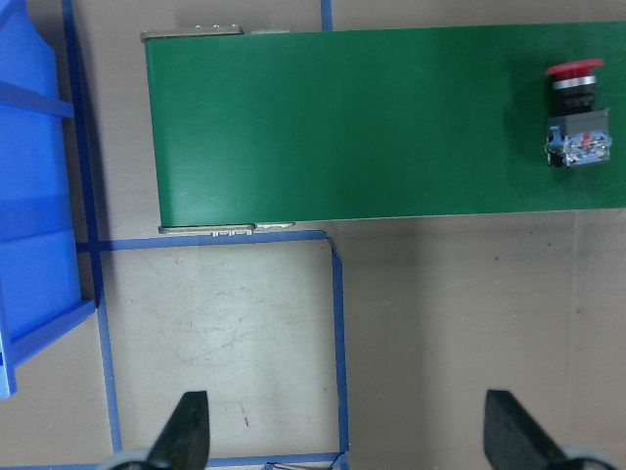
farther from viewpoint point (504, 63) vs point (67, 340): Point (67, 340).
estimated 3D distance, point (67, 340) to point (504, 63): 48.3 centimetres.
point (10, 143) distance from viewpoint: 34.7 centimetres.
